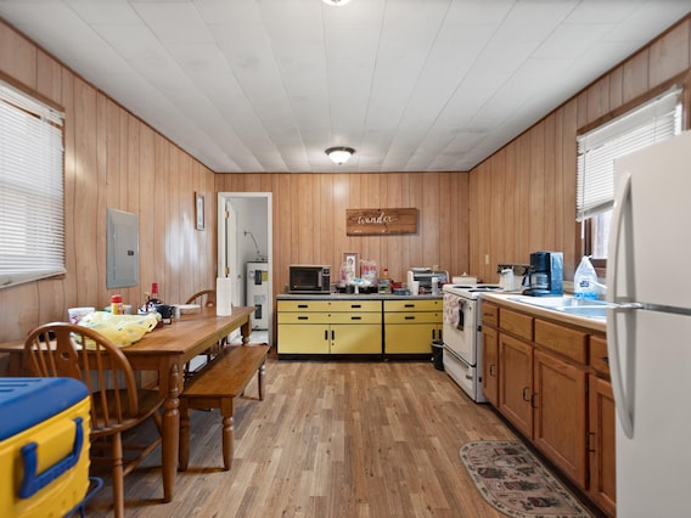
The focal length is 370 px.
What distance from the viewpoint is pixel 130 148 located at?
296 centimetres

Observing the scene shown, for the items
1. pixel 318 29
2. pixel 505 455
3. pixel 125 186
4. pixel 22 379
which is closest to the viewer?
pixel 22 379

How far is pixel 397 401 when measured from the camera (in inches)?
122

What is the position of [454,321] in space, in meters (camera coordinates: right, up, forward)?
(0.99, -0.57, 3.44)

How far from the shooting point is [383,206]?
16.1 feet

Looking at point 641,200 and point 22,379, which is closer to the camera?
point 22,379

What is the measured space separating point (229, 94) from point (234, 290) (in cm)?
294

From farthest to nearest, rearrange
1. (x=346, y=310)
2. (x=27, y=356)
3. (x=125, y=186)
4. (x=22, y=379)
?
1. (x=346, y=310)
2. (x=125, y=186)
3. (x=27, y=356)
4. (x=22, y=379)

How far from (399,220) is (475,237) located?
0.97 m

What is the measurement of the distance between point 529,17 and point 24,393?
2.35m

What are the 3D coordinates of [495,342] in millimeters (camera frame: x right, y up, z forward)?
(1099, -610, 2757)

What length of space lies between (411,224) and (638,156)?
3731 mm

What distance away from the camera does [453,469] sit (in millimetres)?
2090

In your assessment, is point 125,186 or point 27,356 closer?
point 27,356

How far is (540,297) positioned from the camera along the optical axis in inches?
106

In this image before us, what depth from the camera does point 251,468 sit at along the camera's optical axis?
2105 mm

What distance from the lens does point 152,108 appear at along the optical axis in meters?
2.87

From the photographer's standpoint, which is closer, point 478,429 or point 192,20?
point 192,20

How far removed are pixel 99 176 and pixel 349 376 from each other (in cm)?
277

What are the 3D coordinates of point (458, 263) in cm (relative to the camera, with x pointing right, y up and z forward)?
(148, -6, 495)

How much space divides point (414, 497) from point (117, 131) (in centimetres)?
308

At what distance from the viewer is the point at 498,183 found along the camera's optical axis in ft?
13.3

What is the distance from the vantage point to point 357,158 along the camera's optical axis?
429cm
